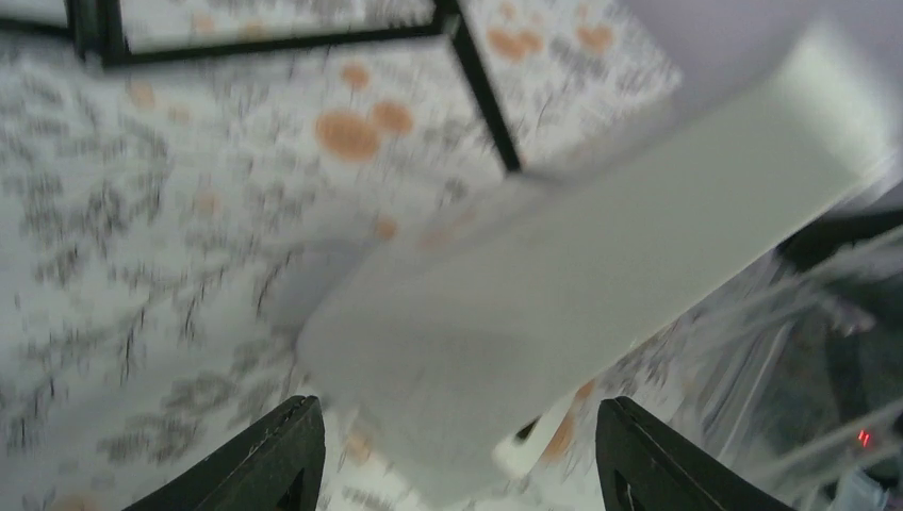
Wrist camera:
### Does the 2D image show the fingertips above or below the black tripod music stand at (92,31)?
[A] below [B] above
[A] below

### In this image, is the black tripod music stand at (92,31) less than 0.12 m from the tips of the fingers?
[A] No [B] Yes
[A] No

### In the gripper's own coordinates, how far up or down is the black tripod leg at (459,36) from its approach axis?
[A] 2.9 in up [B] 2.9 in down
[A] 2.9 in up

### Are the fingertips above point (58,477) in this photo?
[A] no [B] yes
[B] yes

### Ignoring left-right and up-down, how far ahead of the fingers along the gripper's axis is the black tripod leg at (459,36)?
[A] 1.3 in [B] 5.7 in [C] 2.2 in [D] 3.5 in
[B] 5.7 in

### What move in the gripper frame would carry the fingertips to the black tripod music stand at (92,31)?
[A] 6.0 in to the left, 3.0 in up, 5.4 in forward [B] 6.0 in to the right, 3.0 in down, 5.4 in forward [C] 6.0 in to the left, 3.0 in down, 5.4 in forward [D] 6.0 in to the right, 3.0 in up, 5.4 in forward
[A] 6.0 in to the left, 3.0 in up, 5.4 in forward

